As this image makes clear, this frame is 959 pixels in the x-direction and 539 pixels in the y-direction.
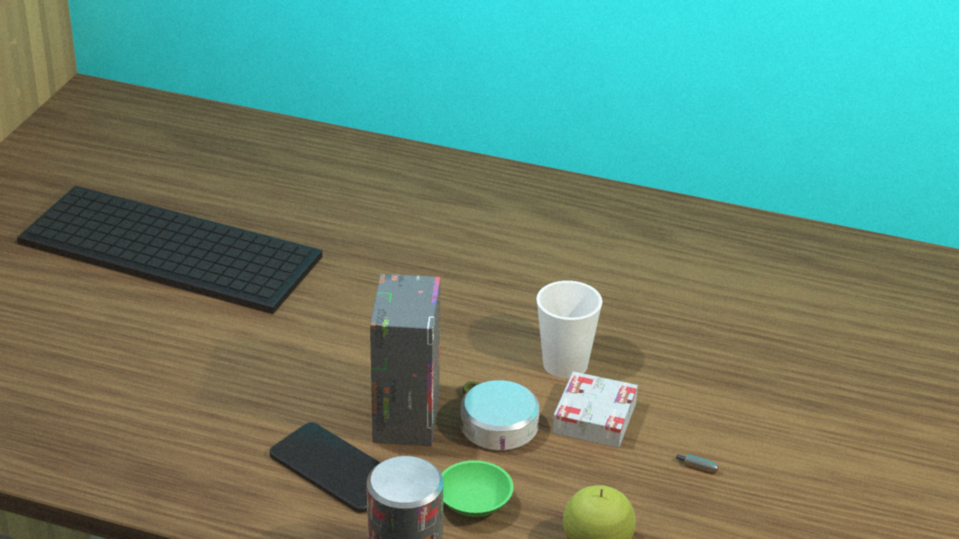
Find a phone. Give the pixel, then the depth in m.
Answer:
[327,463], 1.868 m

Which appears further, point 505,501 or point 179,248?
point 179,248

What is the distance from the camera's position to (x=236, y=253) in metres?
2.165

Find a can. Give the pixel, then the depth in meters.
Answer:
(500, 415), 1.896 meters

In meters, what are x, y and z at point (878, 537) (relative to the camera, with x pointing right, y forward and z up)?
(0.408, 1.806, -0.274)

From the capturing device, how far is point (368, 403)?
1.962 meters

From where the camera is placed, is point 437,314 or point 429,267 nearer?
point 437,314

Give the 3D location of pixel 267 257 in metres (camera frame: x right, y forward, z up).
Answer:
(-0.259, 2.164, 0.015)

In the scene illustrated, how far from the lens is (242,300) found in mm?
2098

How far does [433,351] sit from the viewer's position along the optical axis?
6.062 ft

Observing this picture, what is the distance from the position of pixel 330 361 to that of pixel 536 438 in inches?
10.48

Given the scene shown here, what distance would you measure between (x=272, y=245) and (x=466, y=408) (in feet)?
1.336

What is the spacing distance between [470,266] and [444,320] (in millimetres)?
115

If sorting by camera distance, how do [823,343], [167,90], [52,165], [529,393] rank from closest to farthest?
[529,393] < [823,343] < [52,165] < [167,90]

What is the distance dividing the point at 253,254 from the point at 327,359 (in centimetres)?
21.1

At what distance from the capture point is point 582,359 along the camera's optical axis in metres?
1.994

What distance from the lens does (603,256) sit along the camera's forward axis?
7.235ft

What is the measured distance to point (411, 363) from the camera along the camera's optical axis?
184.1cm

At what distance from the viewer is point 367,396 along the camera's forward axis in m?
1.973
